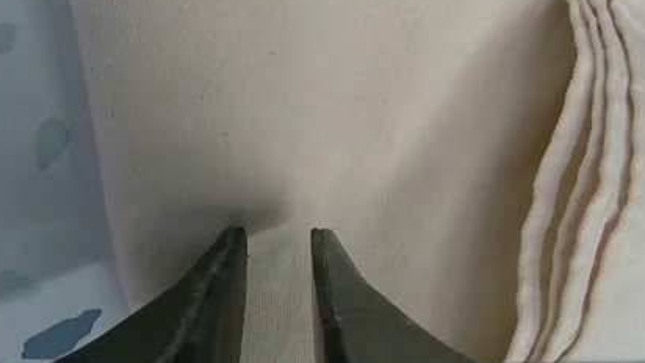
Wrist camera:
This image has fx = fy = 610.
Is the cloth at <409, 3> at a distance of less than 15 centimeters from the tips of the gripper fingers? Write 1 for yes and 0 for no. 1
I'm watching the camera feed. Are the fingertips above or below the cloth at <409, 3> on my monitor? below
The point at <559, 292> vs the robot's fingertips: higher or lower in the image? lower
